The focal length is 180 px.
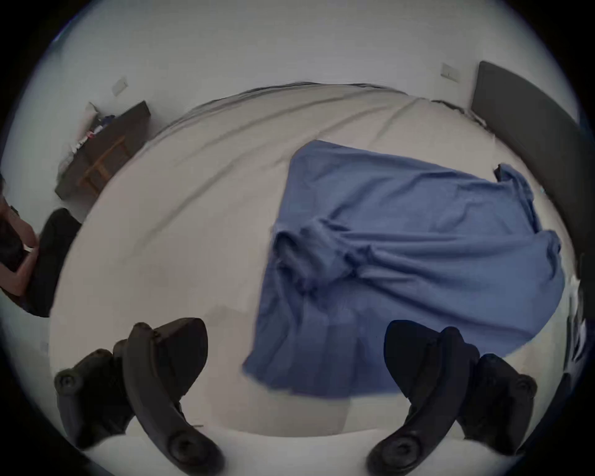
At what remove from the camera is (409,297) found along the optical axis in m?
0.13

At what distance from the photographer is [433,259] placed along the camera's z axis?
14.9cm

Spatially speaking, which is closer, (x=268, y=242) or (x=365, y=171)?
(x=268, y=242)

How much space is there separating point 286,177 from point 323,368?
256mm

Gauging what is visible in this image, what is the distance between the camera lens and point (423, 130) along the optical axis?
36.4 centimetres

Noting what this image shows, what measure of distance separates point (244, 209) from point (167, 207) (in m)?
0.19

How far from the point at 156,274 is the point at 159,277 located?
11 mm

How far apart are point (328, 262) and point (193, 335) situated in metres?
0.12

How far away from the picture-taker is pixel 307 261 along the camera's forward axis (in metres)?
0.16

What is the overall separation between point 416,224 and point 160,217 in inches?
16.17

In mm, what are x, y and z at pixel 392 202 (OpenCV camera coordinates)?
(122, -47, 203)

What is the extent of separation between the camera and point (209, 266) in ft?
0.62

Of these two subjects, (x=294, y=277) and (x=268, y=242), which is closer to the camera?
(x=294, y=277)

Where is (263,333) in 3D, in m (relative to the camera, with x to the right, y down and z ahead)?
(-0.030, 0.084, 0.141)

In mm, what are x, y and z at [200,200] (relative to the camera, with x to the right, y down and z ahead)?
(-167, -66, 272)

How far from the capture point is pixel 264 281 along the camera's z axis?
0.17 m

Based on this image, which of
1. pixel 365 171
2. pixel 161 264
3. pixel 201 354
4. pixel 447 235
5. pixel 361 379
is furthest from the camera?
pixel 365 171

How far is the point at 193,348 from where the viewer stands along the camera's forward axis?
0.213 feet

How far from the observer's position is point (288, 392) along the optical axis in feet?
0.35

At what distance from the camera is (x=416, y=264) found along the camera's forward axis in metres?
0.14

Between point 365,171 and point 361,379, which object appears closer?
point 361,379

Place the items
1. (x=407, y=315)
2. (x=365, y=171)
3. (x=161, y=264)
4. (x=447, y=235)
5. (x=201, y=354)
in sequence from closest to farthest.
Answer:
(x=201, y=354), (x=407, y=315), (x=447, y=235), (x=161, y=264), (x=365, y=171)

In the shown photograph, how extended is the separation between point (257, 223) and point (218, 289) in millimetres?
95
